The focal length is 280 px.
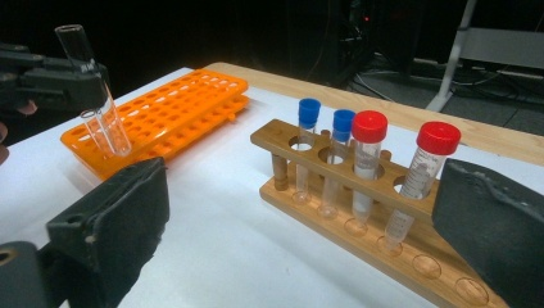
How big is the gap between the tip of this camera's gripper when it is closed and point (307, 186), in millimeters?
158

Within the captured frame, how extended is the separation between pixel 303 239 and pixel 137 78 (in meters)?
1.208

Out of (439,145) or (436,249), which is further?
(436,249)

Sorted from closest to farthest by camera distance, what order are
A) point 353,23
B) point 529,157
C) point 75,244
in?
point 75,244
point 529,157
point 353,23

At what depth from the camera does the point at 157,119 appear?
0.367m

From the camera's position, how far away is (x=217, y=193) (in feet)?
1.045

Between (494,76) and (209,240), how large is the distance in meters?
2.076

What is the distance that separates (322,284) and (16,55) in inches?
11.10

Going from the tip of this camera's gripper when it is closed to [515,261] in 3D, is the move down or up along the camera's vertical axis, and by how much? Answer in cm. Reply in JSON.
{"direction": "down", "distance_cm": 1.8}

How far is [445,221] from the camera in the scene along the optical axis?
0.083 meters

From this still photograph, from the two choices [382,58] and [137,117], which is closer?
[137,117]

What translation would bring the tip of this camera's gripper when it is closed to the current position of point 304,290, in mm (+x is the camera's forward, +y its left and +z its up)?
(111, -18, -104)

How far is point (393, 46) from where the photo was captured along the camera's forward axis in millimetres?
1733

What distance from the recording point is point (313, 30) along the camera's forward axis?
149.5cm

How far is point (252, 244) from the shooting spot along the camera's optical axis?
261mm

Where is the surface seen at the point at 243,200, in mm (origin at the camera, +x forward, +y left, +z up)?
(305, 31, -52)

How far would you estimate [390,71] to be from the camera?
195.1 cm

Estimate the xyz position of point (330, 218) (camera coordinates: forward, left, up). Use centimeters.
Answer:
(25.6, -5.4, -6.0)

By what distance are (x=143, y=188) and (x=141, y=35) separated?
1.318m

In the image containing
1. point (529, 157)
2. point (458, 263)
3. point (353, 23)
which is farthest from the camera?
point (353, 23)

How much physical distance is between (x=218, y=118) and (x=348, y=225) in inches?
9.61

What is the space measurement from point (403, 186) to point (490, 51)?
1.596 m

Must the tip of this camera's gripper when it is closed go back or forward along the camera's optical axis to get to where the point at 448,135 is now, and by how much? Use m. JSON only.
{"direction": "forward", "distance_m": 0.039}

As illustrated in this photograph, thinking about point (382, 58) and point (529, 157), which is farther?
point (382, 58)

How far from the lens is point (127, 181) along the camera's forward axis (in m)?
0.072

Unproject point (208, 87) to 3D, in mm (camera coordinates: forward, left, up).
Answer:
(431, 97, 101)

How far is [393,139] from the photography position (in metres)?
0.362
